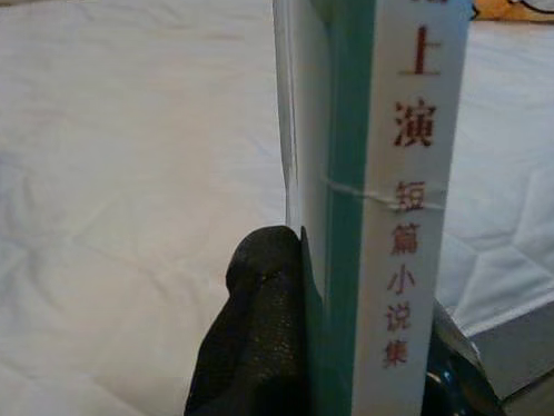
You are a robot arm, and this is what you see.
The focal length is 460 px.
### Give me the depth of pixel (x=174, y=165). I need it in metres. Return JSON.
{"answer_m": 0.471}

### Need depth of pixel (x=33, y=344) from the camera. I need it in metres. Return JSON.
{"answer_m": 0.306}

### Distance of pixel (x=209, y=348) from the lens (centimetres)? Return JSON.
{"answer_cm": 6.3}

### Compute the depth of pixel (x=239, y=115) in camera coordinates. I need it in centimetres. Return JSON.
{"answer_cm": 54.8}

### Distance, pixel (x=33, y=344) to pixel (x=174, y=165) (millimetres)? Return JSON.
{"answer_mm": 222}

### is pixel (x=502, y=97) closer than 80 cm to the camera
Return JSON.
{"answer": true}

